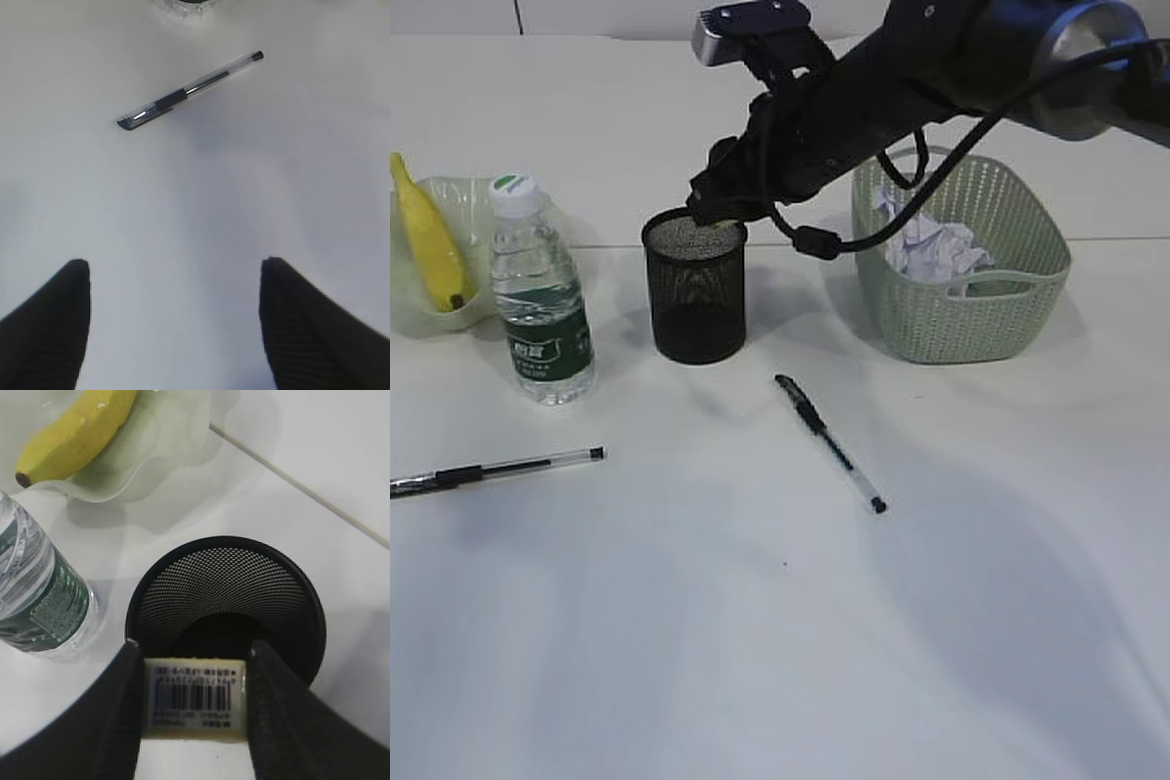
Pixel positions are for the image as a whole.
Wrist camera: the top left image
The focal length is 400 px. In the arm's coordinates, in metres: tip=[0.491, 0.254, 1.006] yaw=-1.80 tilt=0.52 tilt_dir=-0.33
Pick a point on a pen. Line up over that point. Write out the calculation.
Pen: pixel (190, 87)
Where the gripper would land: (154, 257)
Gap right in the picture ≈ 0.031 m
Gap up in the picture ≈ 0.157 m
Picture right, in the arm's axes = (cos(yaw), sin(yaw)) = (cos(-1.80), sin(-1.80)) = (-0.227, -0.974)
Picture up, in the arm's axes = (-sin(yaw), cos(yaw)) = (0.974, -0.227)
Move = gap right × picture right + gap up × picture up = 0.031 × (-0.227, -0.974) + 0.157 × (0.974, -0.227) = (0.146, -0.066) m
Goal = tip + move = (0.491, 0.254) + (0.146, -0.066) = (0.637, 0.188) m
Length of the move = √(0.146² + (-0.066)²) = 0.160 m
Lined up already (within 0.02 m)? 0.160 ≥ 0.02, so no
